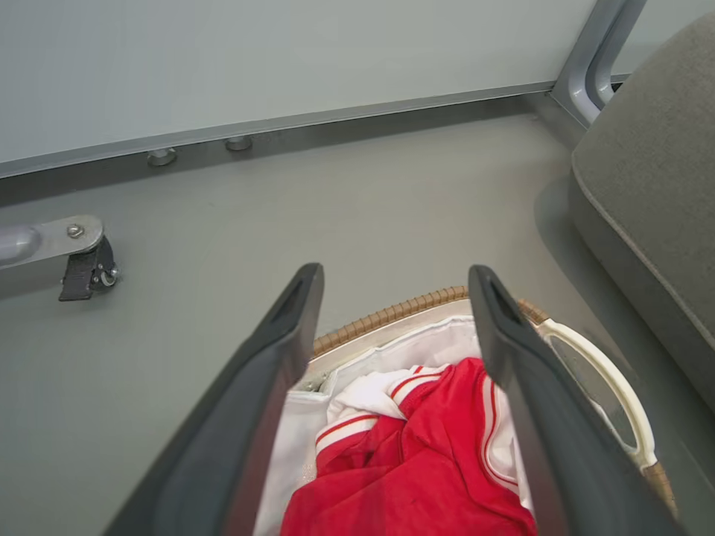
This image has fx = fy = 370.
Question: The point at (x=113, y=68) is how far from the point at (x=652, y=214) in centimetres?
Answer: 56 cm.

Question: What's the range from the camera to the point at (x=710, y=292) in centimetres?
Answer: 30 cm.

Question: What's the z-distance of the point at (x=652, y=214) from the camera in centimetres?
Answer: 33 cm.

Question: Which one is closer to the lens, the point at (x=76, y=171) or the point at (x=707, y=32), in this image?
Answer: The point at (x=707, y=32).

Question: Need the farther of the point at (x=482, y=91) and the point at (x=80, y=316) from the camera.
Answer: The point at (x=482, y=91).

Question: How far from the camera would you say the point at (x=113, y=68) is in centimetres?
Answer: 37 cm.

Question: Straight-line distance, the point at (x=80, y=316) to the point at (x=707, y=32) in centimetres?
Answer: 67 cm.

